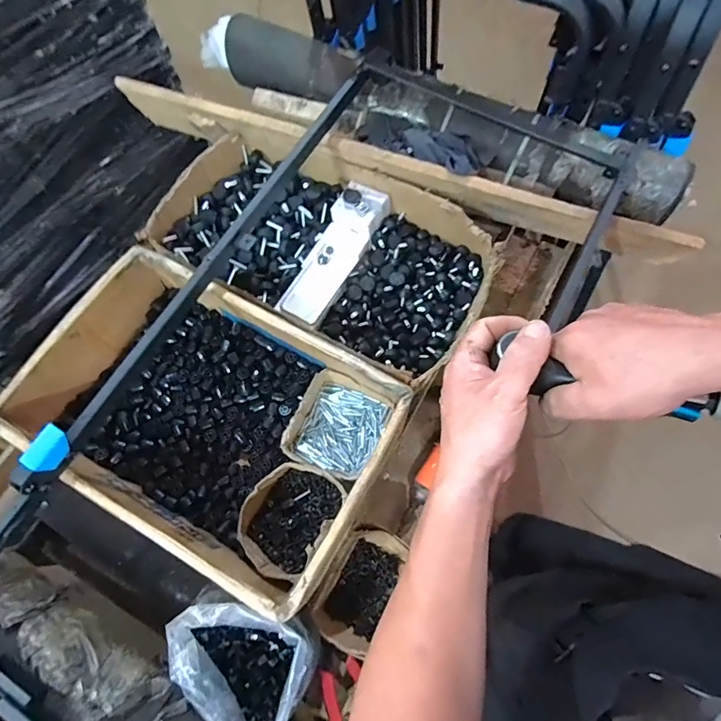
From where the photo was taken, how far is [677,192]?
29.29 inches

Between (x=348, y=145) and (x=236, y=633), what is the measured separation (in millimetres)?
793

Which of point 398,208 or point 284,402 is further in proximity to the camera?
point 398,208

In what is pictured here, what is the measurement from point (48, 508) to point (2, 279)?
0.816m

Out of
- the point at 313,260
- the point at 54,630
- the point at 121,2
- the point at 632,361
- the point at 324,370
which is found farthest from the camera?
the point at 121,2

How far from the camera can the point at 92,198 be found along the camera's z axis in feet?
4.292

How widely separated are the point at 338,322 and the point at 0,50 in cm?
95.7

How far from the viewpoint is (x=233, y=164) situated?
2.943ft

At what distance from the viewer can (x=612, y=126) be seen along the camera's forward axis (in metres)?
0.791

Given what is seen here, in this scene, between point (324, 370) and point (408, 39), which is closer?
point (324, 370)

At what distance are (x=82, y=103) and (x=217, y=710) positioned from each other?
1347 mm

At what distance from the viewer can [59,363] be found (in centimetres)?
70.3

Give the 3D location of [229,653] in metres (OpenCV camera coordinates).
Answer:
(-0.177, 0.394, 0.601)

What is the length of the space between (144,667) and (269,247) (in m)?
0.679

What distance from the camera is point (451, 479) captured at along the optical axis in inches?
13.47

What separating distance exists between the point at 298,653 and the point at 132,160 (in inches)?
54.26

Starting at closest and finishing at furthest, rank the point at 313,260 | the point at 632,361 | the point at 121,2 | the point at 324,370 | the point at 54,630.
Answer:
the point at 632,361 < the point at 54,630 < the point at 324,370 < the point at 313,260 < the point at 121,2

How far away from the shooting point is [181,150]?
1421mm

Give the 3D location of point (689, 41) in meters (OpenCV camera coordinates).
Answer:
(0.492, -0.477, 0.672)

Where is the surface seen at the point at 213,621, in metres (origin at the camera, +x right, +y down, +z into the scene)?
(-0.188, 0.335, 0.573)

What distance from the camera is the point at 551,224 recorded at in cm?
80.2

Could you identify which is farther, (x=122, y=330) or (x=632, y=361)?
(x=122, y=330)

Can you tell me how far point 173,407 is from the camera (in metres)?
0.799
